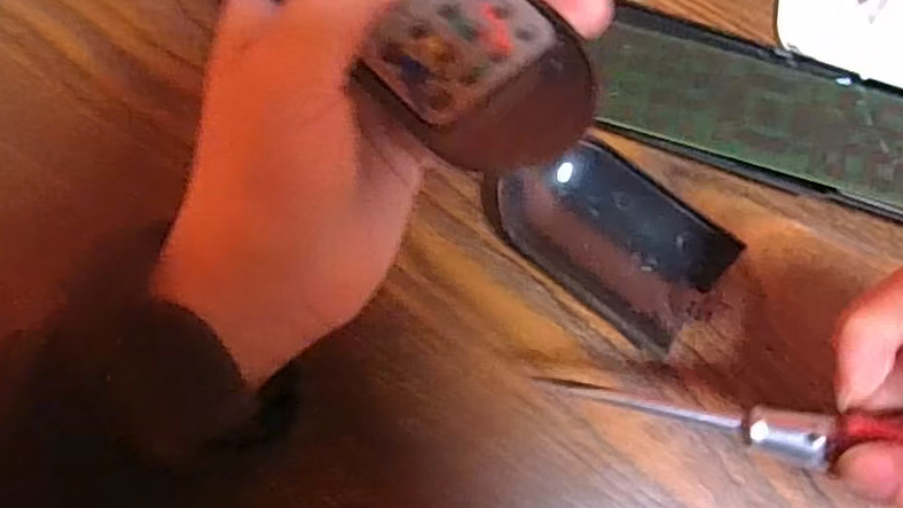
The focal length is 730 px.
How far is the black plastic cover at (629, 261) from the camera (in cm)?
24.2
